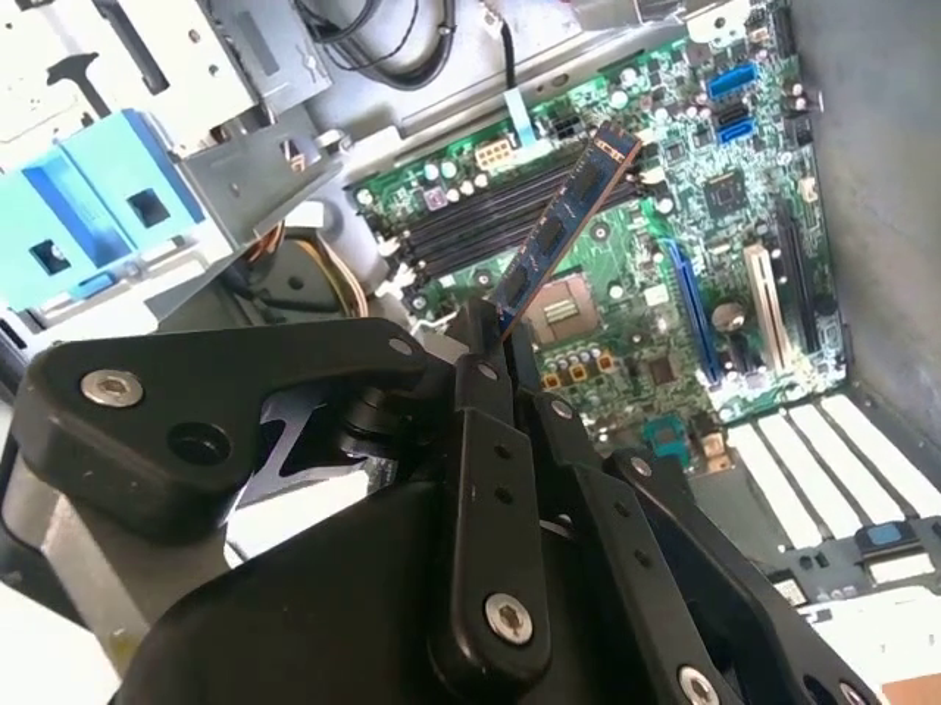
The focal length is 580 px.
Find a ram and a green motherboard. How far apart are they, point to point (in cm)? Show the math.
Ram: pixel (562, 226), depth ≈ 13.9 cm
Green motherboard: pixel (706, 193), depth ≈ 32.8 cm
Gap in the image plane ≈ 12.7 cm
Depth gap = 32.8 − 13.9 = 18.9 cm
Distance = √(gap in the image plane² + depth gap²) = √(12.7² + 18.9²) = 22.8 cm
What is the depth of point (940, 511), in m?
0.292
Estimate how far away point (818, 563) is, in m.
0.294
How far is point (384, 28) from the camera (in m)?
0.308
